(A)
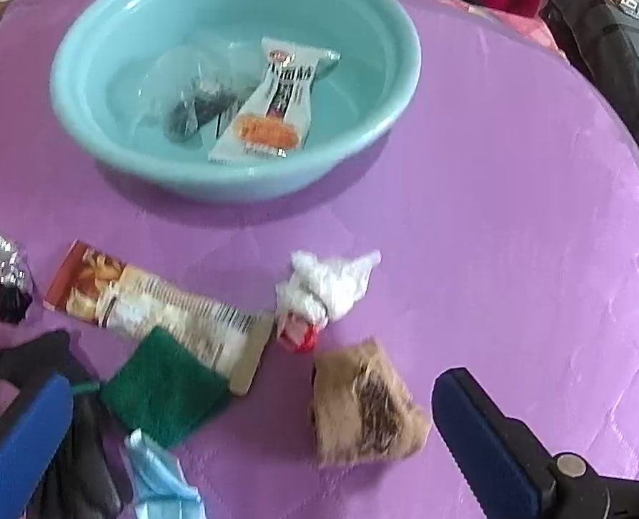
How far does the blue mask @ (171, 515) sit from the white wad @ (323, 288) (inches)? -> roughly 6.4 in
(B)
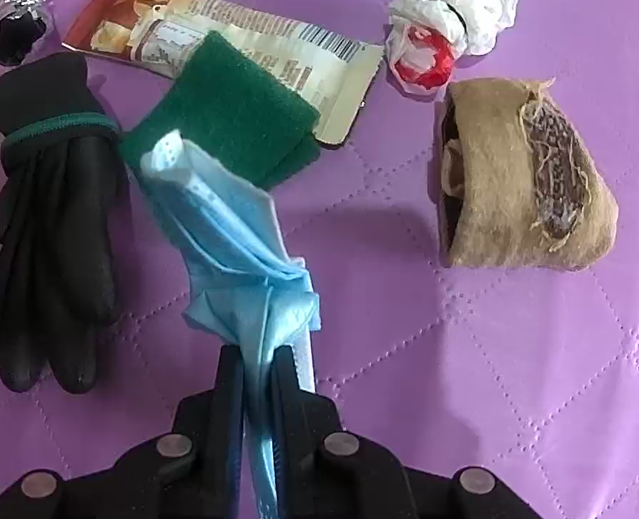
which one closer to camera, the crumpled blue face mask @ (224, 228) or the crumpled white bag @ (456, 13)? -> the crumpled blue face mask
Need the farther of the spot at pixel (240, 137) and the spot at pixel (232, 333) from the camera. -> the spot at pixel (240, 137)
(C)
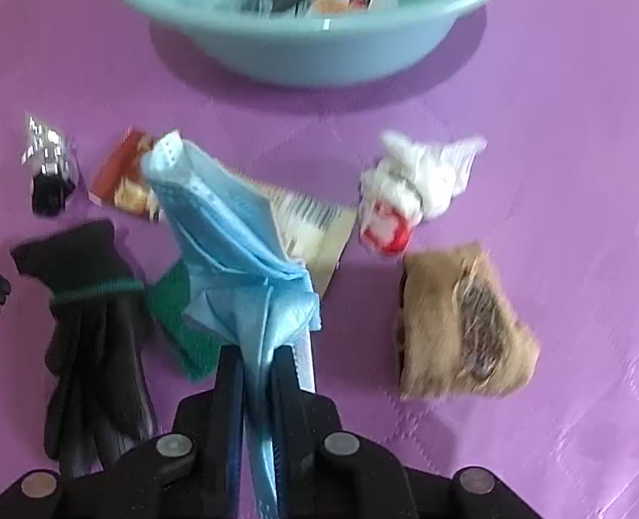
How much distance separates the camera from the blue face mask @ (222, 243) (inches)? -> roughly 4.6 in
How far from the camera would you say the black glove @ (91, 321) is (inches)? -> roughly 8.0 in
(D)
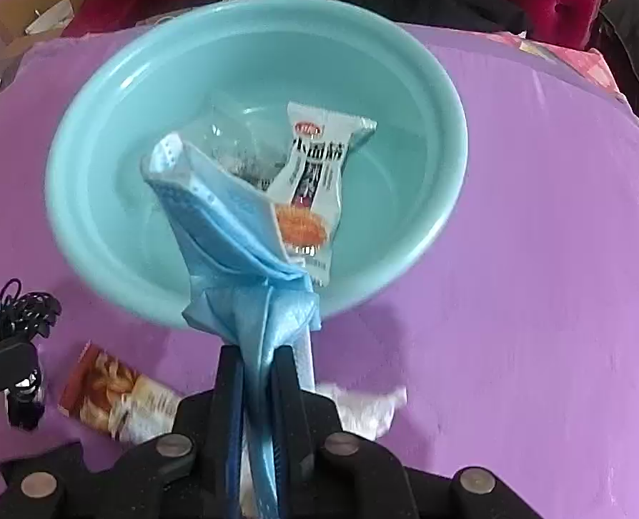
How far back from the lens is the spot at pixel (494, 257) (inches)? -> roughly 11.8 in
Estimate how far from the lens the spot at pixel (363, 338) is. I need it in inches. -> roughly 11.3 in
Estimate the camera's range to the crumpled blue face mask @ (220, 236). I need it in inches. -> roughly 4.3 in
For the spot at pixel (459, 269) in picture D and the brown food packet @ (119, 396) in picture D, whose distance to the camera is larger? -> the spot at pixel (459, 269) in picture D
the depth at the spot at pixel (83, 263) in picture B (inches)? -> roughly 5.5 in
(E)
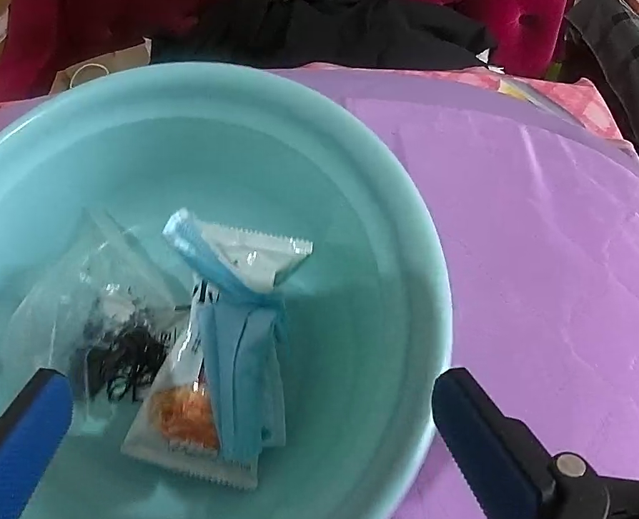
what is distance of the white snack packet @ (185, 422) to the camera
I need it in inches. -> roughly 7.9 in
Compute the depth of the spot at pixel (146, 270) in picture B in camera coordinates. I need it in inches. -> roughly 6.7 in
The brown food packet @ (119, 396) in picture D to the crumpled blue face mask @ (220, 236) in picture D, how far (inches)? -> roughly 8.1 in
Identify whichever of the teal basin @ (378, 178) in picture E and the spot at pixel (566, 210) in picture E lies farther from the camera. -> the spot at pixel (566, 210) in picture E
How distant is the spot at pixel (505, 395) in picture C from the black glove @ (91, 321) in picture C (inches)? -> roughly 8.2 in
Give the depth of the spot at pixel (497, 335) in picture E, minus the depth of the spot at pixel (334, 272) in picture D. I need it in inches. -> -2.5 in
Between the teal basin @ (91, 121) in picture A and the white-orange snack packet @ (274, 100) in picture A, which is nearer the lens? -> the teal basin
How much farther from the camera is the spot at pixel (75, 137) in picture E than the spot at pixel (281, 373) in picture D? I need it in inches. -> 4.7 in
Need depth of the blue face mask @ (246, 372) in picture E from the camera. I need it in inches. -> roughly 7.4 in
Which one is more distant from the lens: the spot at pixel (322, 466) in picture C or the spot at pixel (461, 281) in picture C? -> the spot at pixel (461, 281) in picture C
